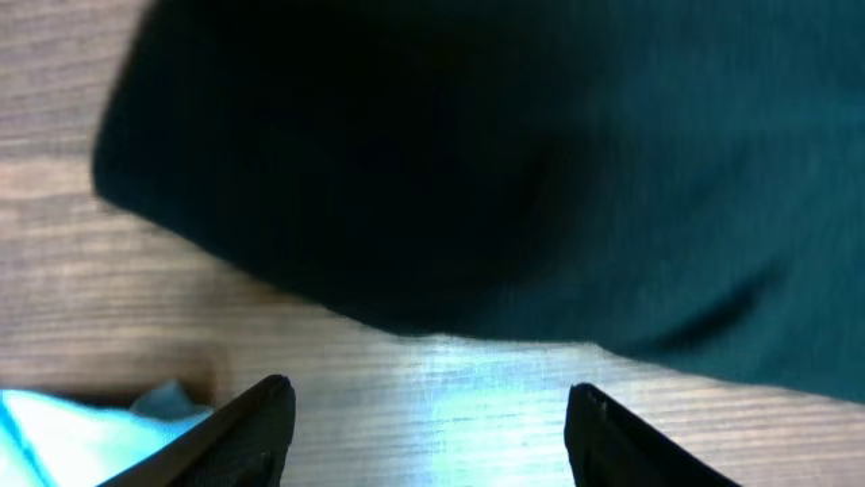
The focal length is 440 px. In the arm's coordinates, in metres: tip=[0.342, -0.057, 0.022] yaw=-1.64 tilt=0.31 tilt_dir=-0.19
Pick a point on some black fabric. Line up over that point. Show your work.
Black fabric: at (542, 169)
Where the gripper would land: (426, 347)
Offset right in the image ≈ 0.030 m
Offset up in the image ≈ 0.050 m
Image right, in the arm's axes = (cos(yaw), sin(yaw)) = (cos(-1.64), sin(-1.64)) = (-0.069, -0.998)
Image up, in the arm's axes = (-sin(yaw), cos(yaw)) = (0.998, -0.069)
Move = offset right × image right + offset up × image up = 0.030 × (-0.069, -0.998) + 0.050 × (0.998, -0.069) = (0.048, -0.033) m
New position = tip + move = (0.342, -0.057) + (0.048, -0.033) = (0.390, -0.090) m
Distance to move = √(0.048² + (-0.033)²) = 0.058 m
Already lined up (within 0.02 m)? 0.058 ≥ 0.02, so no
